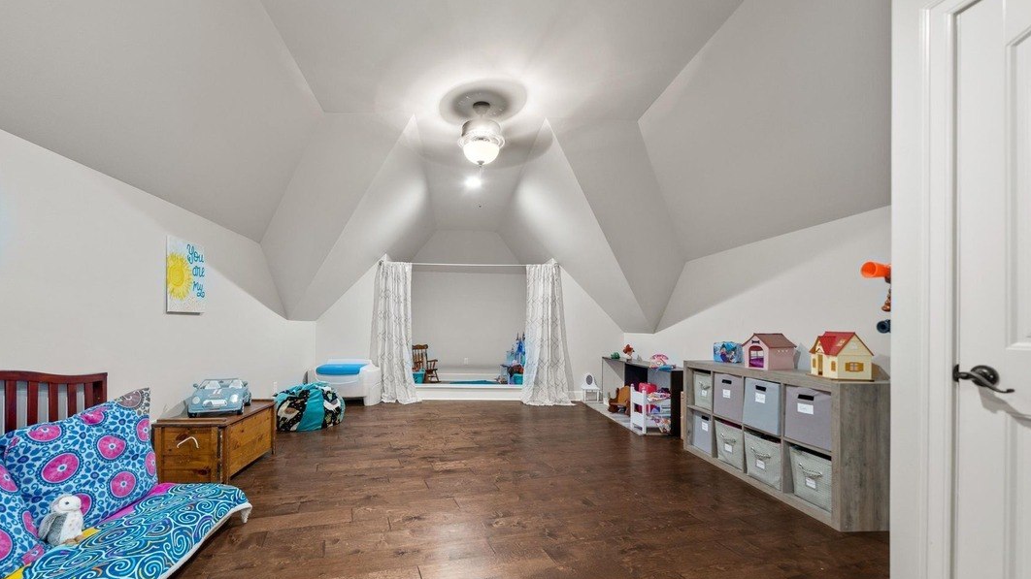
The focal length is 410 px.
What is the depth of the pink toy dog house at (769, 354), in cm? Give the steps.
Opposite edges: (744, 352), (796, 352)
Real size: about 37.5 cm
Size in pixels = 796 - 744 = 52 px
Distance from the camera = focal length * real size / size in pixels = 410 * 37.5 / 52 = 295.7 cm
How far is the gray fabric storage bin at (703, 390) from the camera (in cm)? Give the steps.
Opposite edges: (702, 372), (702, 408)
Real size: about 30.7 cm
Size in pixels = 408 - 372 = 36 px
Distance from the camera = focal length * real size / size in pixels = 410 * 30.7 / 36 = 349.6 cm
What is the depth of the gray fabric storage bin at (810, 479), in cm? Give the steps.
Opposite edges: (790, 447), (830, 512)
Real size: about 44.0 cm
Size in pixels = sqrt((830 - 790)^2 + (512 - 447)^2) = 76 px
Distance from the camera = focal length * real size / size in pixels = 410 * 44.0 / 76 = 237.4 cm
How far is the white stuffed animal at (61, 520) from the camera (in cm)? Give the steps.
Opposite edges: (61, 495), (61, 545)
Real size: about 19.8 cm
Size in pixels = 545 - 495 = 50 px
Distance from the camera = focal length * real size / size in pixels = 410 * 19.8 / 50 = 162.4 cm
